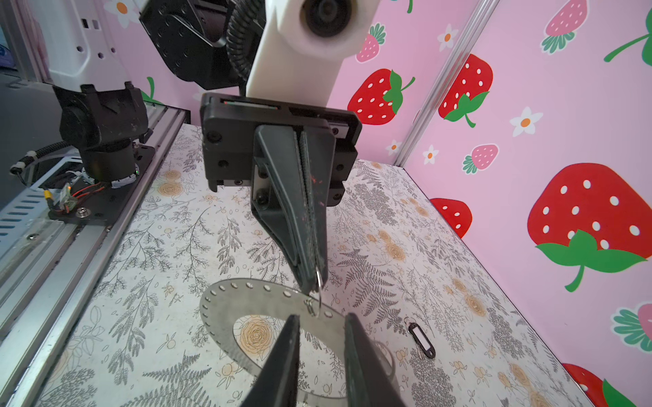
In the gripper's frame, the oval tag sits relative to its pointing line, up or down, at 9.8 inches down.
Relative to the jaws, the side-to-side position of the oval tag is 6.1 inches to the right.
